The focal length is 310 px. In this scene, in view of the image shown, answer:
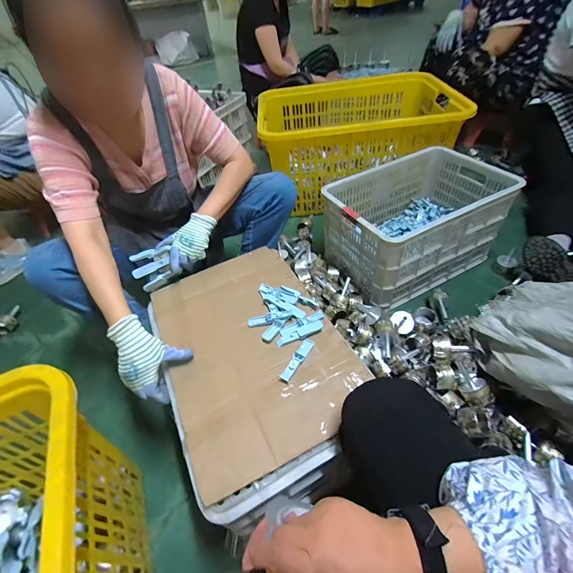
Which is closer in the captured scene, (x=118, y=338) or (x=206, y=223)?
(x=118, y=338)

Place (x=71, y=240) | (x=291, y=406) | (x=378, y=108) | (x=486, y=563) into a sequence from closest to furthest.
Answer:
(x=486, y=563) < (x=291, y=406) < (x=71, y=240) < (x=378, y=108)

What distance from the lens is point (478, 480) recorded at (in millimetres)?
306

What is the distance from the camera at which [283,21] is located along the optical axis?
173.5 cm

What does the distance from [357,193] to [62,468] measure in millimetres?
1088

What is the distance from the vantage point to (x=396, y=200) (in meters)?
1.231

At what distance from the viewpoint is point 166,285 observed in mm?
771

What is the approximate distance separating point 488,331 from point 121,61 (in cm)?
94.4

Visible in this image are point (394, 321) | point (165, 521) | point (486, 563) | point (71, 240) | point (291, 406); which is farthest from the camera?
point (394, 321)

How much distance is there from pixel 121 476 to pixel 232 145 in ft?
2.671

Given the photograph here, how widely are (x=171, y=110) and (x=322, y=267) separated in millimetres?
658

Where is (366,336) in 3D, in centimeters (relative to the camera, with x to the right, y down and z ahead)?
(22.5, 14.1, 86.4)

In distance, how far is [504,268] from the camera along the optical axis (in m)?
1.050

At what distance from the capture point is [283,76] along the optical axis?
1.631 metres

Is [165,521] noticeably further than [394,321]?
No

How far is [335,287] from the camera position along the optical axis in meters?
1.016

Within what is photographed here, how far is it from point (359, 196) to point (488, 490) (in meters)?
1.007

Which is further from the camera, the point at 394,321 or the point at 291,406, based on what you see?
the point at 394,321

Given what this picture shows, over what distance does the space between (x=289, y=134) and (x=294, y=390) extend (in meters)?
0.986

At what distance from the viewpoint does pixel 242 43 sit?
5.756ft

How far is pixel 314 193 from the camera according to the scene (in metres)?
1.370

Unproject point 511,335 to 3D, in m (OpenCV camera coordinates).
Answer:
(0.496, 0.108, 0.681)

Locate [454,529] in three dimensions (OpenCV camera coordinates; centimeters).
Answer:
(15.5, 22.5, 28.5)
